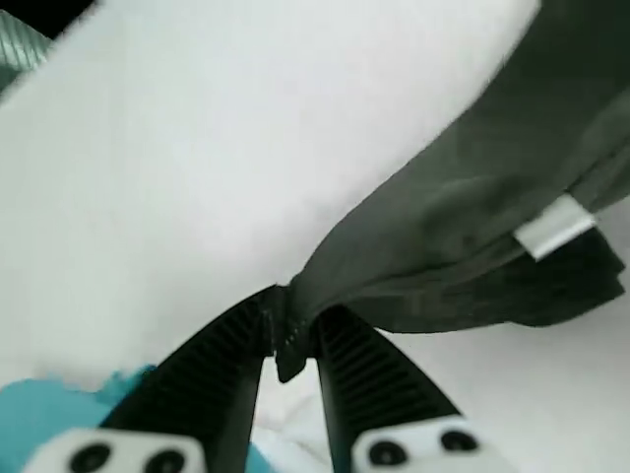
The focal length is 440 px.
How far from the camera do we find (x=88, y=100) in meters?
0.364

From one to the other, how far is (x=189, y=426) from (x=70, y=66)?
0.393 metres

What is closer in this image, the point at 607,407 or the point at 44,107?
the point at 607,407

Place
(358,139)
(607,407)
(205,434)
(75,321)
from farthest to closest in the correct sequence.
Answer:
(75,321) → (358,139) → (607,407) → (205,434)

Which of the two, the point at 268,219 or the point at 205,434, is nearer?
the point at 205,434

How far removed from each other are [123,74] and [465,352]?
12.48 inches

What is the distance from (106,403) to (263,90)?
0.214 metres

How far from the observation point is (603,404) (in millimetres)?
202

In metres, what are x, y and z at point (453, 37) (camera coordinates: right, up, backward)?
(0.076, 0.109, -0.246)

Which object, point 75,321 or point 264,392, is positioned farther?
point 75,321

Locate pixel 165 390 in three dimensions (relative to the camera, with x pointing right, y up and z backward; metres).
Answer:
(-0.030, -0.031, -0.089)

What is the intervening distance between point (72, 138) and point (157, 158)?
3.80 inches

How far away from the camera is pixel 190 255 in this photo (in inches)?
11.90

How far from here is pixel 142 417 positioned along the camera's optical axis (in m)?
0.081

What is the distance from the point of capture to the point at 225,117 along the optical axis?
30.4 cm

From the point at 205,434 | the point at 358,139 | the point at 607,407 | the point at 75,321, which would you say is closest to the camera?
the point at 205,434

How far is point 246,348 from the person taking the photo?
0.107 meters

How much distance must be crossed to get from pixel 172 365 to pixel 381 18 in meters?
0.240

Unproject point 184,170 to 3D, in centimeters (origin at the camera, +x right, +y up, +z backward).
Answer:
(-9.2, 4.6, -31.3)

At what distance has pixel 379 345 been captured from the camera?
4.16 inches

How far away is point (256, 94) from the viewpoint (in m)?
0.295

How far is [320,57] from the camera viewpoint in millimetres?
278

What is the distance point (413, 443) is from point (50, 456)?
0.058 meters
